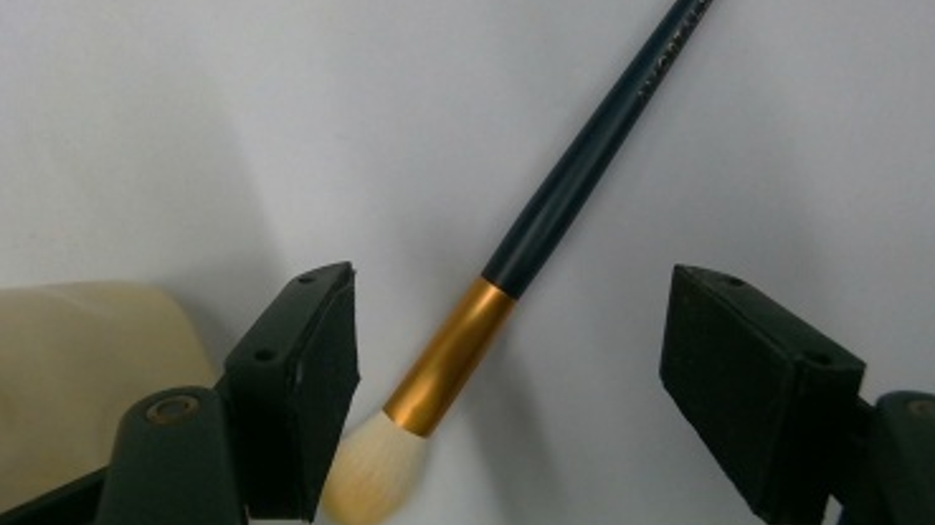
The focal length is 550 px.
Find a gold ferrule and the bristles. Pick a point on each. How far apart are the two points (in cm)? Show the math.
Gold ferrule: at (449, 358), depth ≈ 14.7 cm
Bristles: at (373, 475), depth ≈ 14.8 cm
Difference across the image ≈ 3.8 cm
Depth difference = 14.8 - 14.7 = 0.1 cm
Straight-line distance = sqrt(difference across the image^2 + depth difference^2) = sqrt(3.8^2 + 0.1^2) = 3.8 cm
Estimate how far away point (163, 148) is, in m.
0.16
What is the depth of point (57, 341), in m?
0.11
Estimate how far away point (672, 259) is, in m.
0.15
